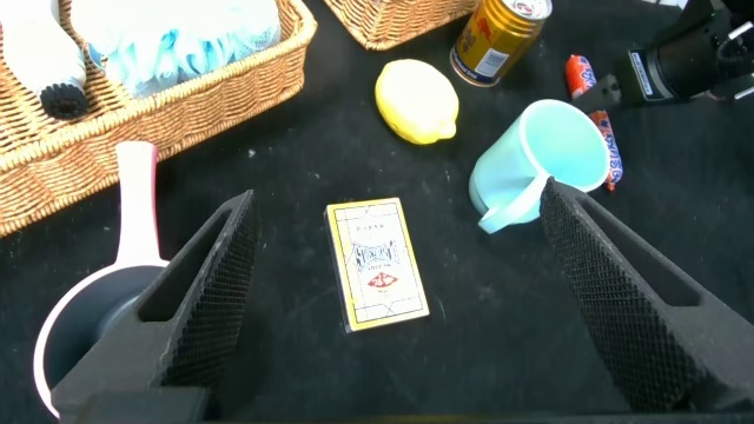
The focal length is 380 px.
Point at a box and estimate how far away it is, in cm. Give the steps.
Position in the image: (377, 262)
Edge pixels: (366, 200), (388, 324)
Apparent size = sqrt((388 - 366)**2 + (324 - 200)**2) = 126 px
Real size ~ 9.8 cm
Distance from the camera = focal length * real size / apparent size = 380 * 9.8 / 126 = 29.6 cm
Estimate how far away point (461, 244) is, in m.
0.335
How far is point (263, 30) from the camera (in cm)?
26.6
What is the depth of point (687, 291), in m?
0.080
